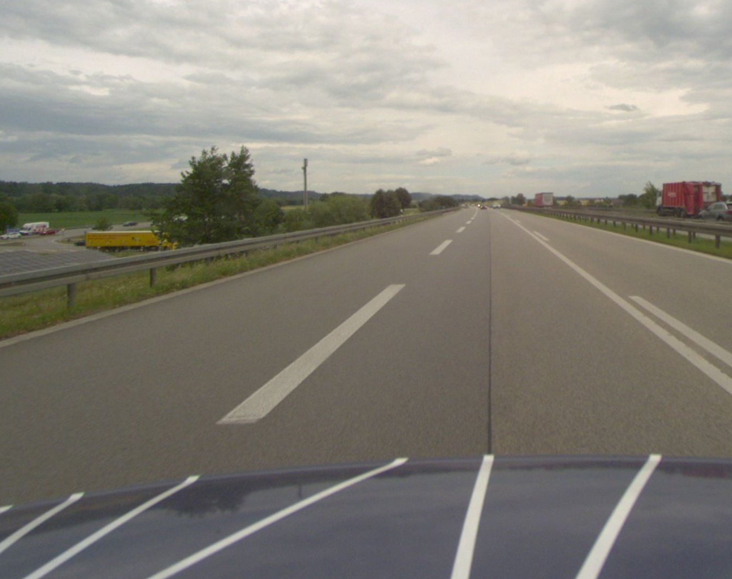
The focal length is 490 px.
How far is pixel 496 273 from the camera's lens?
11.3 meters

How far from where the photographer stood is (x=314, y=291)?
10679 mm

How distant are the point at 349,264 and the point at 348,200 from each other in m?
29.5

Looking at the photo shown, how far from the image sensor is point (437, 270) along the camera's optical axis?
40.9 ft

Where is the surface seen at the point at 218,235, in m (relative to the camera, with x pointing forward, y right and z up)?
(26.65, -6.85, 2.81)

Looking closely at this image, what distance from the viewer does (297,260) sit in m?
16.8

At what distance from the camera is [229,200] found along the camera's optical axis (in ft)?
86.7

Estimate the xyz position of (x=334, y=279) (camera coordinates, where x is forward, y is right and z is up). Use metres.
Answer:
(12.14, -0.63, 0.27)

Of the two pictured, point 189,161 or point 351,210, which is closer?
point 189,161

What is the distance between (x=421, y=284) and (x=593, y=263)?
4.80m

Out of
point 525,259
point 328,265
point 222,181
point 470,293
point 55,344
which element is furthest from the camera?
point 222,181

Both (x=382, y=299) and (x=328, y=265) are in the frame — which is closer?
(x=382, y=299)

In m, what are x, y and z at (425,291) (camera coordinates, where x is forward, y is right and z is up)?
(9.66, 1.20, -0.04)

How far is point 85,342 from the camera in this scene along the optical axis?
778 centimetres

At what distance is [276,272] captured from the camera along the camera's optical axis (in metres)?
14.0

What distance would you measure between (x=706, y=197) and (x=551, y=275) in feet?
113

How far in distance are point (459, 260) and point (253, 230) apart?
1534 centimetres

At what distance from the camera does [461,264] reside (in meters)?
13.4

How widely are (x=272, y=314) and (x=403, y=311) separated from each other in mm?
2074

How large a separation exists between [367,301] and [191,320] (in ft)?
8.73

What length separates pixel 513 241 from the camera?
64.8ft

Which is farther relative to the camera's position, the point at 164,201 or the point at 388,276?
the point at 164,201

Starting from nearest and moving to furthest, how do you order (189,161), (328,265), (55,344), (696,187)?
(55,344), (328,265), (189,161), (696,187)
